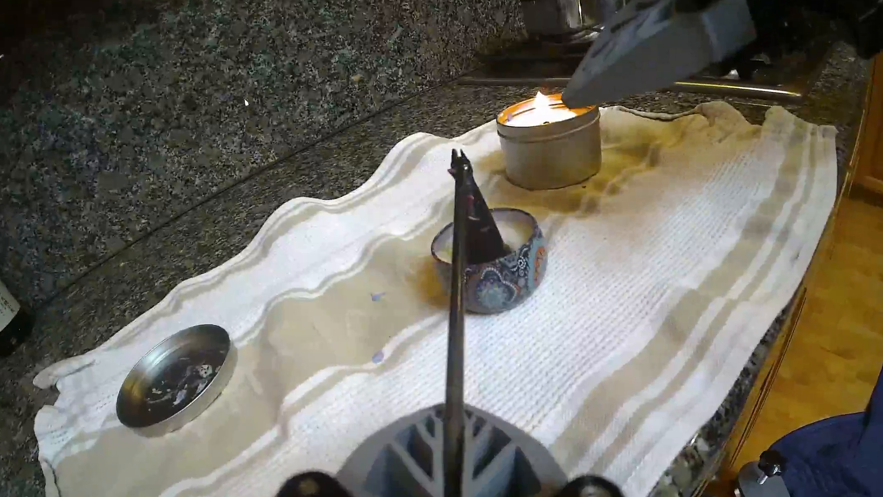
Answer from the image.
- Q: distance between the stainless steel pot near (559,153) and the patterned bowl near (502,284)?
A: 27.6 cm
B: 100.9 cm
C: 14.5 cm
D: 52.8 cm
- C: 14.5 cm
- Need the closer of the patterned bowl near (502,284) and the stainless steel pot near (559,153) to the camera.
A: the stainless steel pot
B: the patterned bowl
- B: the patterned bowl
